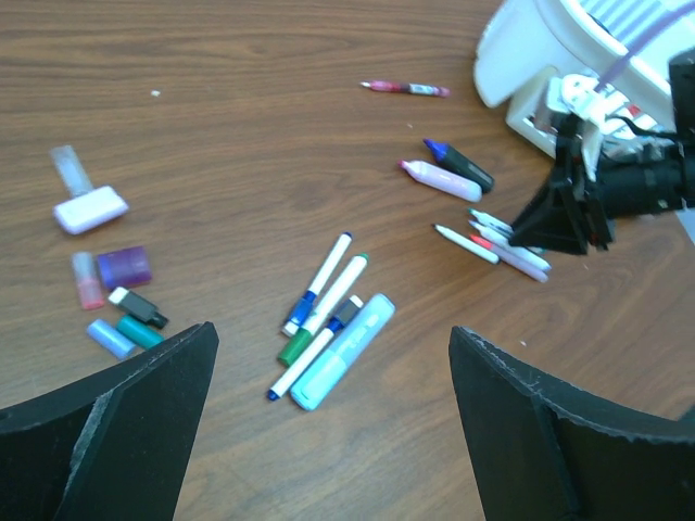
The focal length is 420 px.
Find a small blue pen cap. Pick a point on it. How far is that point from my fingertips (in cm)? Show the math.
Where the fingertips would meet: pixel (331, 333), depth ≈ 14.8 cm
Small blue pen cap: pixel (302, 308), depth ≈ 33.9 cm
Ahead = object depth - fingertip depth = 33.9 - 14.8 = 19.1 cm
Right of the fingertips ≈ -3.3 cm
Down from the fingertips ≈ 1.1 cm
Straight-line distance = √(ahead² + right² + down²) = √(19.1² + (-3.3)² + 1.1²) = 19.4 cm
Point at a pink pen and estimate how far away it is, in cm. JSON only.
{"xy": [428, 174], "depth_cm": 45.2}
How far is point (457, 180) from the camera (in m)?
0.46
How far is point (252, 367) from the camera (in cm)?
32.0
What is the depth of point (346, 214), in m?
0.41
